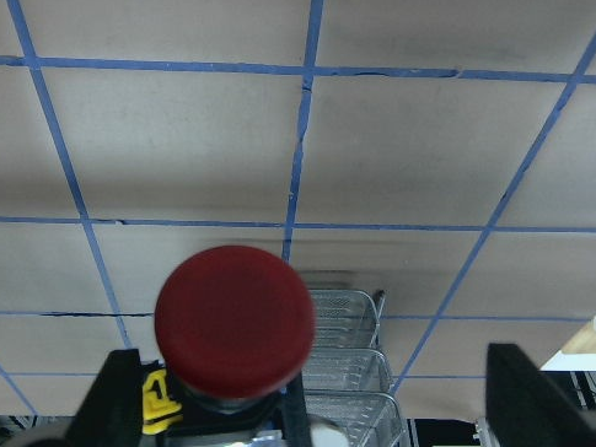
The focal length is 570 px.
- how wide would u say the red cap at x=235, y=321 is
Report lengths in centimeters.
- Around 3.7 cm.
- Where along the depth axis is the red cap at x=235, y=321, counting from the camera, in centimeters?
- Around 13.4 cm.
